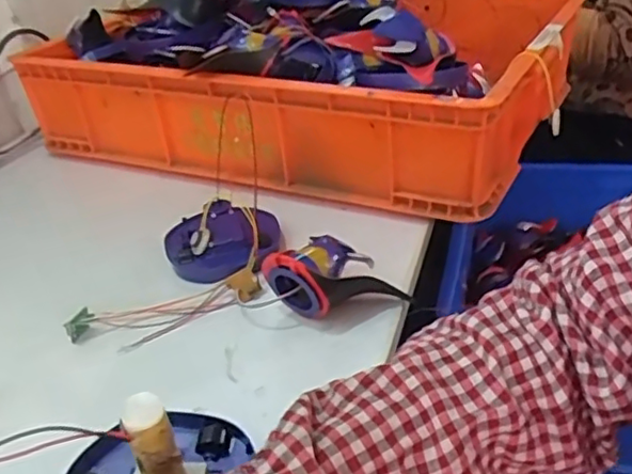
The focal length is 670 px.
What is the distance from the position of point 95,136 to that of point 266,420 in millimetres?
493

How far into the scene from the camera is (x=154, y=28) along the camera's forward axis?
0.80 meters

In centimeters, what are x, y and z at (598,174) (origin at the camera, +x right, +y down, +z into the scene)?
(44.9, -9.9, 105.3)

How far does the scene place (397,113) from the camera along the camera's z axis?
0.61 metres

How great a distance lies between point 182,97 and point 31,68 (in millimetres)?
205

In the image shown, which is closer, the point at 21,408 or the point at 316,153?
the point at 21,408

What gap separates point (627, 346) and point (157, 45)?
1.977 feet

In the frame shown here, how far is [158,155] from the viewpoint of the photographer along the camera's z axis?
786 millimetres

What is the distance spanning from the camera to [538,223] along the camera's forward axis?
1.05 meters

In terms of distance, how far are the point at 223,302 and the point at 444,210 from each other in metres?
0.22

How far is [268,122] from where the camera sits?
26.57 inches

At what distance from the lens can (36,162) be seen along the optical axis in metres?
0.85

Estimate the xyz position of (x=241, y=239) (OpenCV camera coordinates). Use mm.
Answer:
(-67, 3, 606)

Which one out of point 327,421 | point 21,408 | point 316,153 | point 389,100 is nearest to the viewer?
point 327,421

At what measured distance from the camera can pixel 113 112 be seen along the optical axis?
2.554 ft

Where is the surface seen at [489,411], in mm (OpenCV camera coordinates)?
(83, 83, 312)

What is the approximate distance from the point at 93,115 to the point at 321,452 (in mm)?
611

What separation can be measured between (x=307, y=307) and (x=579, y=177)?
2.268 feet

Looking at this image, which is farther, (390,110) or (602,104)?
(602,104)

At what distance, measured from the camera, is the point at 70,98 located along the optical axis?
2.601ft

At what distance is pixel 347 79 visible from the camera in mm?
697

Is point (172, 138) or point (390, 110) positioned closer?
point (390, 110)

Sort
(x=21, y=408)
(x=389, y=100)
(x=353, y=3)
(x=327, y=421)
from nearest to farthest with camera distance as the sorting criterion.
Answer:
(x=327, y=421) < (x=21, y=408) < (x=389, y=100) < (x=353, y=3)
